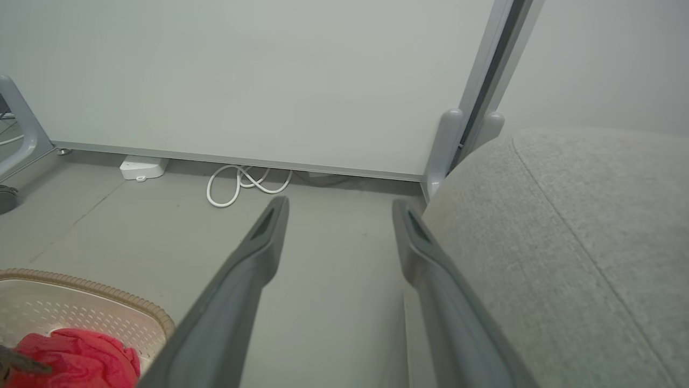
Looking at this photo, what's the depth of the white box at (141, 166)? Use a full sentence.
Answer: The estimated depth of the white box at (141, 166) from the camera is 643mm.
Looking at this photo, what's the depth of the spot at pixel (200, 278)? Use a full sentence.
Answer: The estimated depth of the spot at pixel (200, 278) from the camera is 463mm.
Looking at this photo, what's the depth of the pale wall panel at (269, 81)? Use a full sentence.
Answer: The estimated depth of the pale wall panel at (269, 81) from the camera is 494mm.
